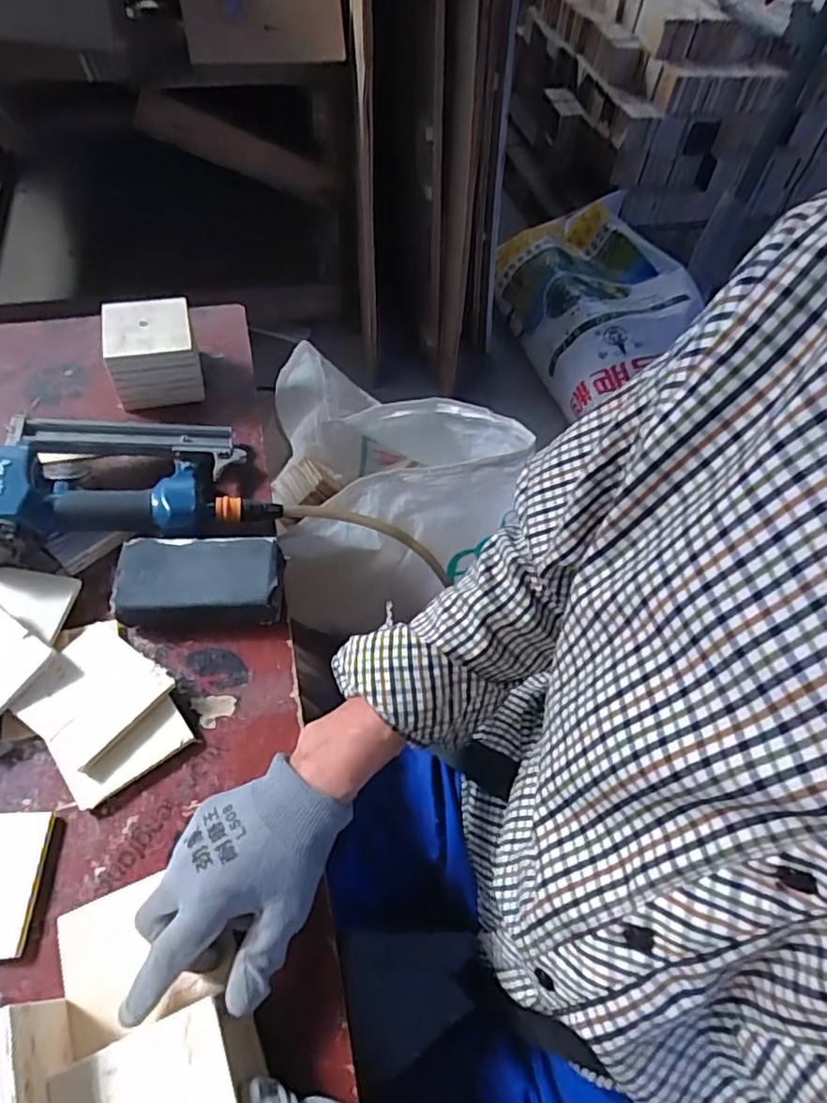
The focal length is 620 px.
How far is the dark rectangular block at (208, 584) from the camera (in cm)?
55.8
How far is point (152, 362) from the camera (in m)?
0.646
